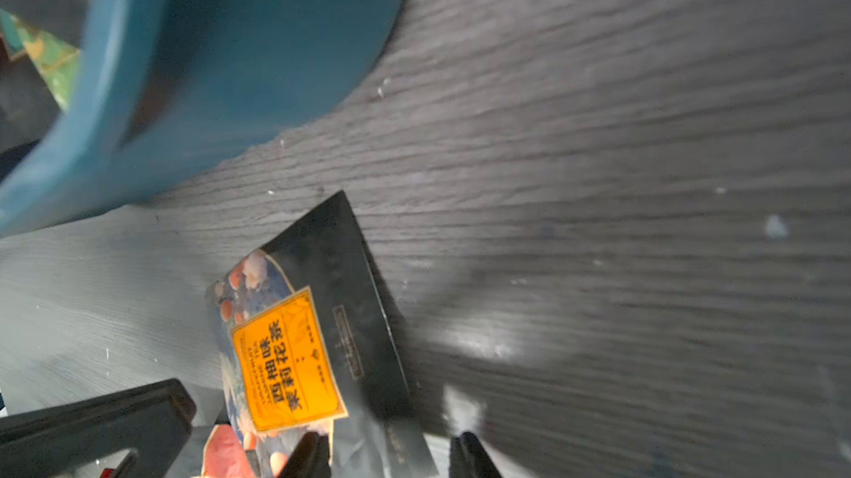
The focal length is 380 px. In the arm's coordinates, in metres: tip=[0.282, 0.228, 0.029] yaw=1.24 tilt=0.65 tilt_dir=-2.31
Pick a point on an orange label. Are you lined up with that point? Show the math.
Orange label: at (290, 382)
Going straight down, the gripper lands at: (436, 410)
Offset right in the picture: about -0.049 m
Offset up in the picture: about -0.003 m
Picture right, in the arm's axes = (cos(yaw), sin(yaw)) = (cos(1.24), sin(1.24)) = (0.325, 0.946)
Picture up, in the arm's axes = (-sin(yaw), cos(yaw)) = (-0.946, 0.325)
Move = offset right * picture right + offset up * picture up = -0.049 * (0.325, 0.946) + (-0.003) * (-0.946, 0.325) = (-0.013, -0.047) m
Target = tip + move = (0.282, 0.228) + (-0.013, -0.047) = (0.269, 0.181) m
Distance to move = sqrt((-0.013)^2 + (-0.047)^2) = 0.049 m
Lined up (within 0.02 m)? 0.049 >= 0.02, so no
